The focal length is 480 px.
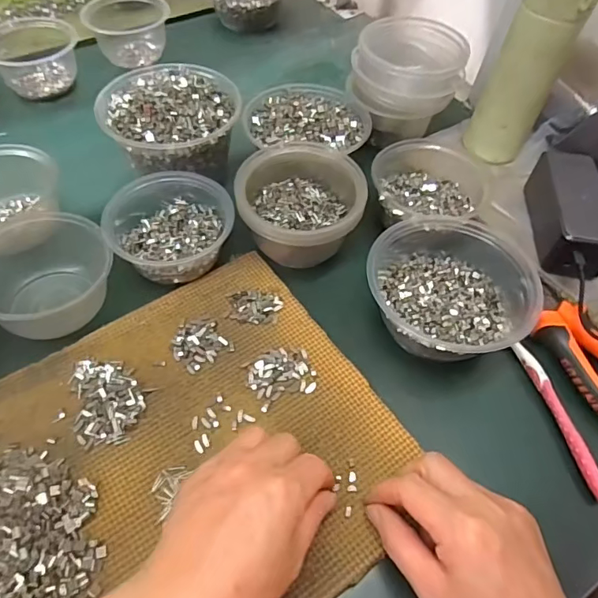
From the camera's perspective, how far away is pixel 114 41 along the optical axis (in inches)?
24.69

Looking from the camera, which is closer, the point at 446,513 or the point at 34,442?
the point at 446,513

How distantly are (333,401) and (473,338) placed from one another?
0.13 m

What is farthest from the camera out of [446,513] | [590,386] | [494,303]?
[494,303]

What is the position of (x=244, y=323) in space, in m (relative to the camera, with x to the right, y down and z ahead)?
(-0.047, 0.021, 0.418)

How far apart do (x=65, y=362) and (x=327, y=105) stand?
14.66 inches

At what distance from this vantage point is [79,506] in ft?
1.07

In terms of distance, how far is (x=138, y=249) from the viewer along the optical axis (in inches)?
16.99

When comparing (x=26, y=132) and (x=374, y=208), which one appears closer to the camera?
(x=374, y=208)

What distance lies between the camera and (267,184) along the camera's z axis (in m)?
0.47

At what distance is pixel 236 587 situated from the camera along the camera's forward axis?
23.8 centimetres

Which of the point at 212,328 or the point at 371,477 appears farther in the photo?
the point at 212,328

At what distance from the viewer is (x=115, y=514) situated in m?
0.33

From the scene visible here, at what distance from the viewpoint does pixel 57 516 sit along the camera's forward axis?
32.0 centimetres

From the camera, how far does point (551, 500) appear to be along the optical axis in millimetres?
377

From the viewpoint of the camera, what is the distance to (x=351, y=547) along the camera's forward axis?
323mm

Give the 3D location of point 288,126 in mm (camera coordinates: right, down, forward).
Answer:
(-11, -183, 506)

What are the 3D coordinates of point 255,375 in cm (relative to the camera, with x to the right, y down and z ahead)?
(-3.5, 6.1, 38.9)

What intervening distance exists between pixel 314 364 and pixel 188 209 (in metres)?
0.20

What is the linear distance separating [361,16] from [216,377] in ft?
2.12

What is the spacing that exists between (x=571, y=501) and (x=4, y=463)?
0.41 metres

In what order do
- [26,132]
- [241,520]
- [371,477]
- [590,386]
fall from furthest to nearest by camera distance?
[26,132], [590,386], [371,477], [241,520]

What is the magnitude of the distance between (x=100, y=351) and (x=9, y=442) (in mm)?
90
